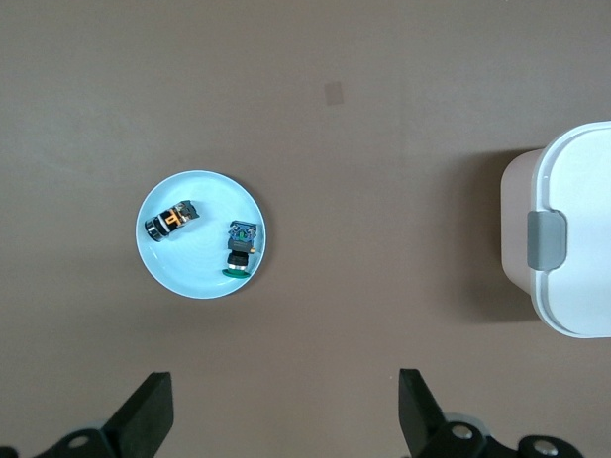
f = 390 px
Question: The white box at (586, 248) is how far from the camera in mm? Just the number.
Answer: 403

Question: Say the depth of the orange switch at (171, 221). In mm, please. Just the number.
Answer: 525

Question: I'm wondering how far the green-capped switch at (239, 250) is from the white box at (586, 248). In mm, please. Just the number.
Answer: 415

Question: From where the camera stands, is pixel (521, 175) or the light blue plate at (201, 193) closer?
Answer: pixel (521, 175)

